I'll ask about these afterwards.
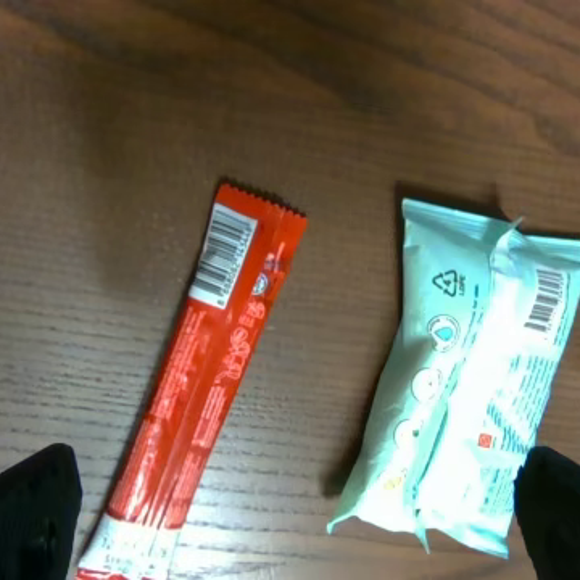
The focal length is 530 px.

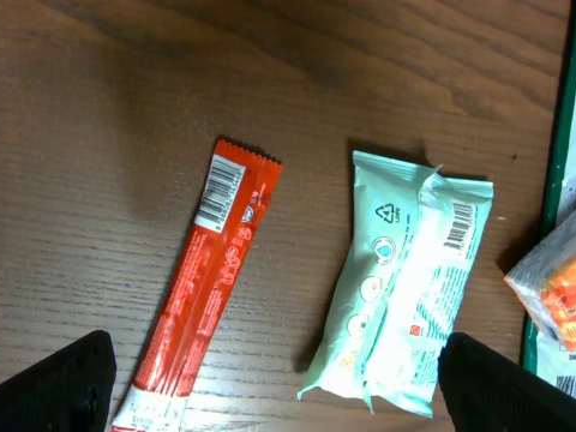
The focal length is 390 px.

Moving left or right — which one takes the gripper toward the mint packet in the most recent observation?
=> right
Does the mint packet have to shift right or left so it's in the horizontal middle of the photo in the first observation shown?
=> left
